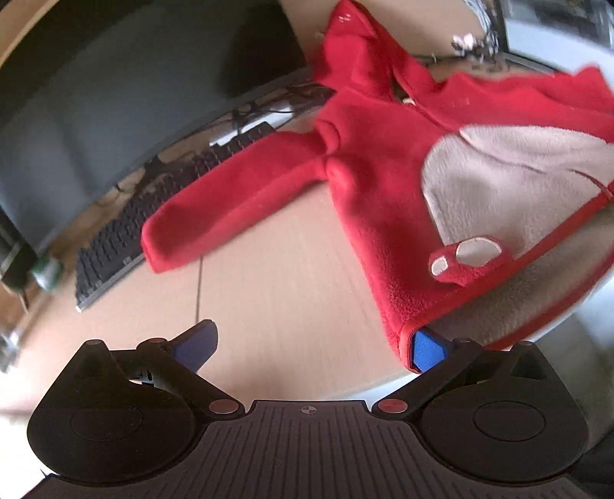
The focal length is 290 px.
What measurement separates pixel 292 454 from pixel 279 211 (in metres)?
0.24

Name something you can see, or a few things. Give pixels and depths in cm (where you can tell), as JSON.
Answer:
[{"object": "black keyboard", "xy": [115, 250], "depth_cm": 32.0}, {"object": "wooden desk", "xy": [276, 276], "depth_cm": 22.8}, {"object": "red fleece hooded jacket", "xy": [368, 180]}]

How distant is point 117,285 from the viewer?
306 mm

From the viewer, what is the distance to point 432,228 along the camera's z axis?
0.20m

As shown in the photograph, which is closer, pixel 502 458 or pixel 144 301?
pixel 502 458

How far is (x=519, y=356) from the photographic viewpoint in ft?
0.24

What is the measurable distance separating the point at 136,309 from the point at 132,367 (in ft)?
0.74

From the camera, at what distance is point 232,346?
0.20 m

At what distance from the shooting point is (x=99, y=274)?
309 mm

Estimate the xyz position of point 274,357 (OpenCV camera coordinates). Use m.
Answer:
(-0.022, 0.071, 0.188)

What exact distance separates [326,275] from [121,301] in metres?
0.25

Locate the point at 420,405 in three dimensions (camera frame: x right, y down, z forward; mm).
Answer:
(28, 37, 60)

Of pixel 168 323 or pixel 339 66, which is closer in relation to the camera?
pixel 168 323

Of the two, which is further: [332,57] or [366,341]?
[332,57]

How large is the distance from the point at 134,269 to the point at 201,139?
0.704 feet

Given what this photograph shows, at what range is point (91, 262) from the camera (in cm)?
32.8

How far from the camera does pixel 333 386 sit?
16.3cm

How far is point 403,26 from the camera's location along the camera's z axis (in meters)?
0.46
